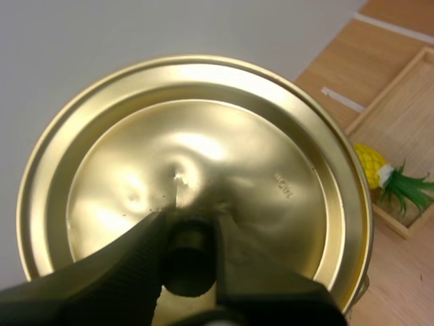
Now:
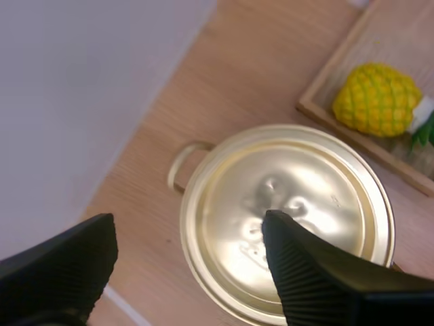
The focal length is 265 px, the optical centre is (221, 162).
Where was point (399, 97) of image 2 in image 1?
[368, 163]
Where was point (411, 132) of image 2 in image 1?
[382, 187]
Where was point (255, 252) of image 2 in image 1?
hidden
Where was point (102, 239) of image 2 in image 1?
on the gripper
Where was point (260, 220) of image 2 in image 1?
hidden
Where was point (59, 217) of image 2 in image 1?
hidden
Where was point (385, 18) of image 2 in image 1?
[374, 120]
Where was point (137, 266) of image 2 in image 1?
hidden
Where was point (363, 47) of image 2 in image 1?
[359, 135]
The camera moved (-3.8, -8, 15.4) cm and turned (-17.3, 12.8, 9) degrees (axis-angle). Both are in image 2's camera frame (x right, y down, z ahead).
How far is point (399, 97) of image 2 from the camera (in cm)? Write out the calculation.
In image 1: (368, 163)
Lens distortion: small
Corrected for the turn = (368, 163) rotated by (17.3, -12.8, -9) degrees = (296, 66)
Parallax in x = 296 - 399 = -103 px
Pixels from centre = 296 - 221 = 75 px
Depth = (focal length * move right - pixels from centre * move ahead) / parallax = (265 * (-3.8) - 75 * 15.4) / (-103) = (-1007 - 1155) / (-103) = -2162 / (-103) = 21.0 cm
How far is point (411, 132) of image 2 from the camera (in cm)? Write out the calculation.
In image 1: (382, 187)
Lens distortion: small
Corrected for the turn = (382, 187) rotated by (17.3, -12.8, -9) degrees = (309, 88)
Parallax in x = 309 - 411 = -102 px
Pixels from centre = 309 - 221 = 88 px
Depth = (focal length * move right - pixels from centre * move ahead) / parallax = (265 * (-3.8) - 88 * 15.4) / (-102) = (-1007 - 1355.2) / (-102) = -2362.2 / (-102) = 23.2 cm
